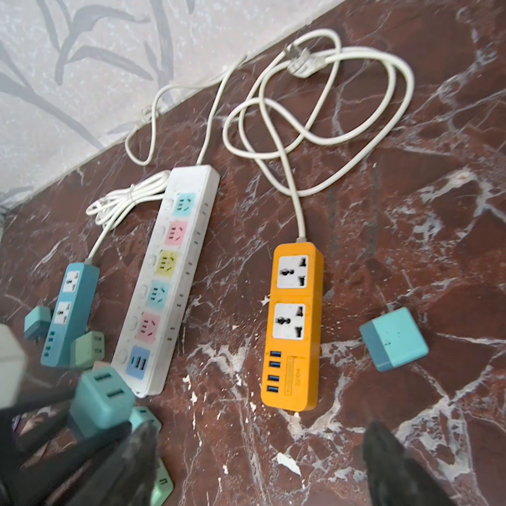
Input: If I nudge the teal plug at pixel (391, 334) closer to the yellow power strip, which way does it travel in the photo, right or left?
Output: left
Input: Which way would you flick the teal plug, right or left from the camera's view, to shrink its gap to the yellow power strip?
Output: left
